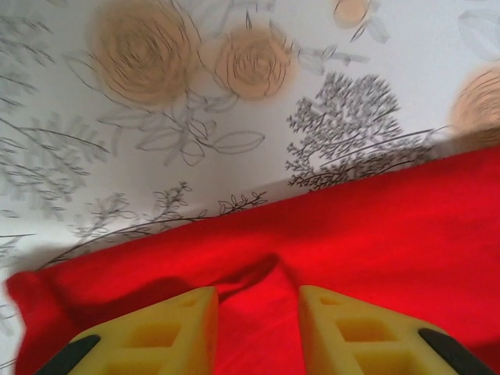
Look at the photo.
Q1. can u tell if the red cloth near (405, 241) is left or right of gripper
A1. Right.

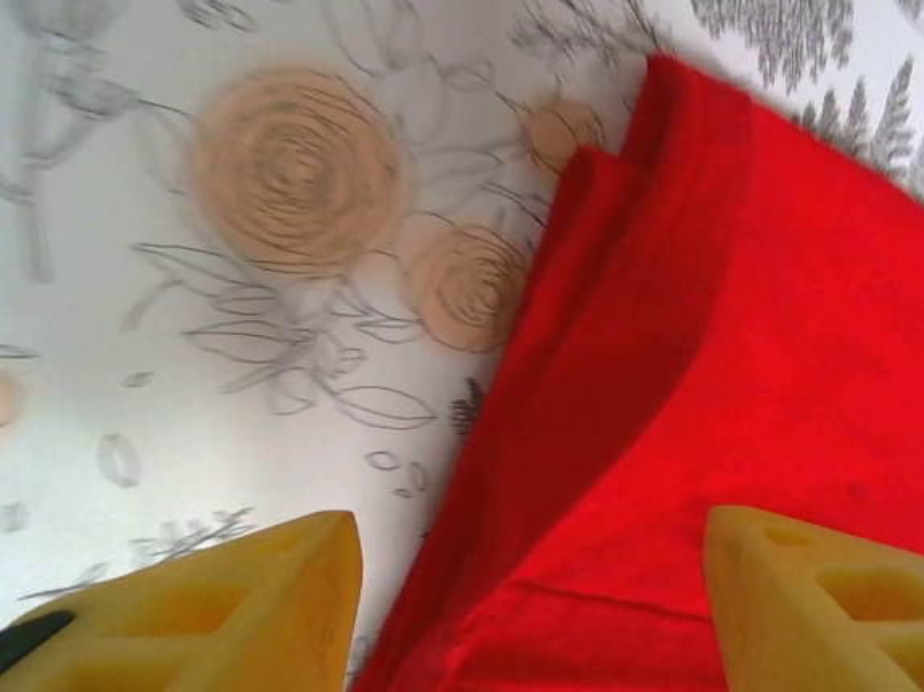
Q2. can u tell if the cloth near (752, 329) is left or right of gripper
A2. Right.

